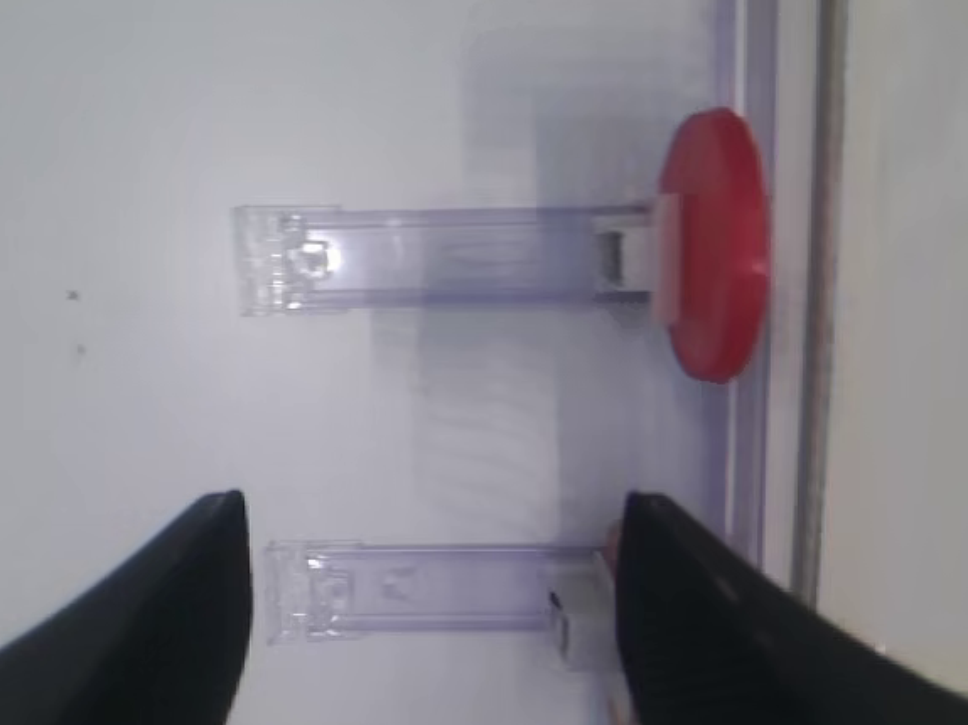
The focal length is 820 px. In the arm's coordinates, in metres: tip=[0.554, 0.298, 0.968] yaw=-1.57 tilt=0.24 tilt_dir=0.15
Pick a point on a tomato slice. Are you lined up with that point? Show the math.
Tomato slice: pixel (715, 245)
Going straight down, the gripper lands at: (447, 342)
Offset right in the image ≈ 0.074 m
Offset up in the image ≈ 0.037 m
Image right, in the arm's axes = (cos(yaw), sin(yaw)) = (cos(-1.57), sin(-1.57)) = (0.001, -1.000)
Image up, in the arm's axes = (-sin(yaw), cos(yaw)) = (1.000, 0.001)
Move = offset right * image right + offset up * image up = 0.074 * (0.001, -1.000) + 0.037 * (1.000, 0.001) = (0.037, -0.074) m
Target = tip + move = (0.554, 0.298) + (0.037, -0.074) = (0.591, 0.224) m
Length of the move = sqrt(0.037^2 + (-0.074)^2) = 0.083 m
Lined up (within 0.02 m)? 0.083 >= 0.02, so no
